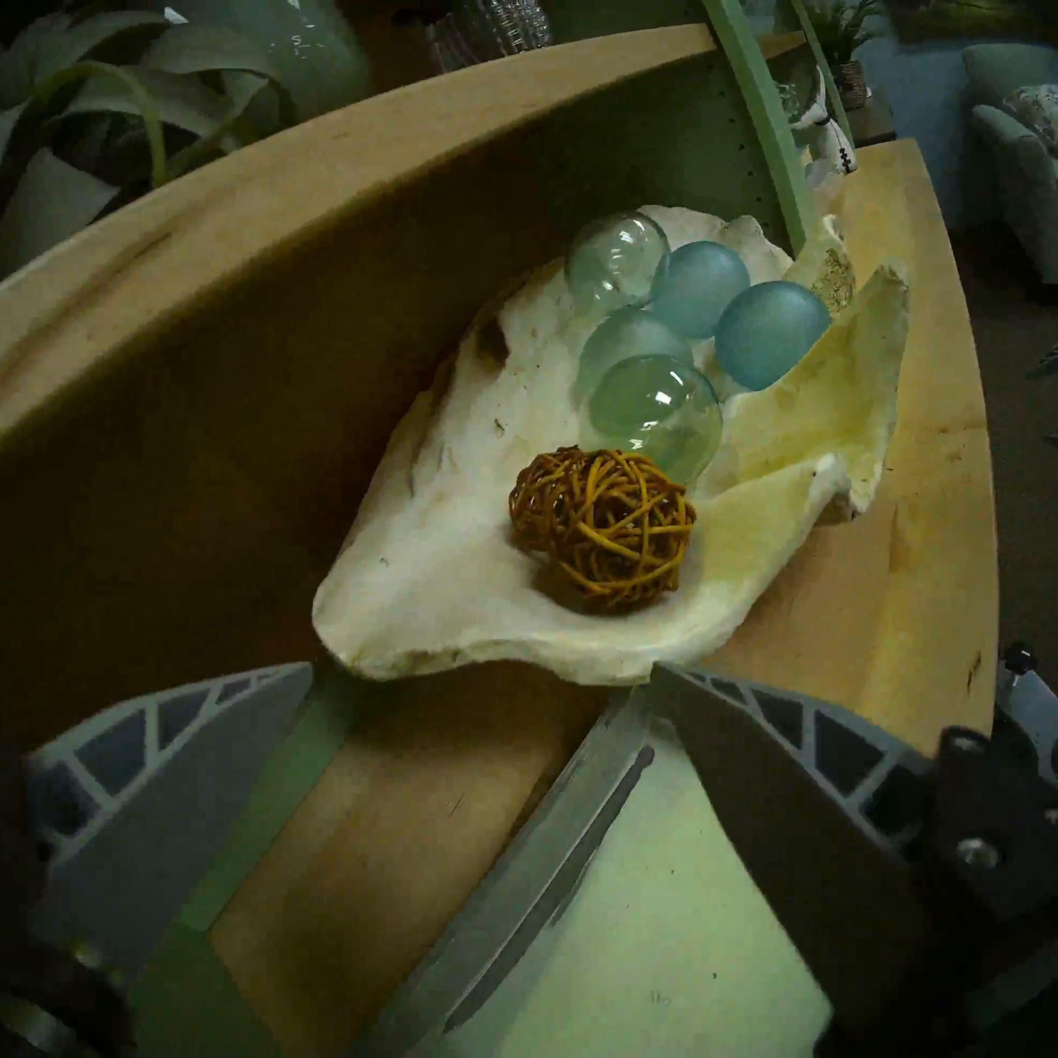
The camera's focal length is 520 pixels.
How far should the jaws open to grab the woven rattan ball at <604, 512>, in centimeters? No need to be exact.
About 7cm across.
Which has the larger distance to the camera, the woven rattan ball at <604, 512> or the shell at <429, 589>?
The shell is deeper.
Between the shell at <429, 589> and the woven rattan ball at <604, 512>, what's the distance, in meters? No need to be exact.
I get 0.12m.
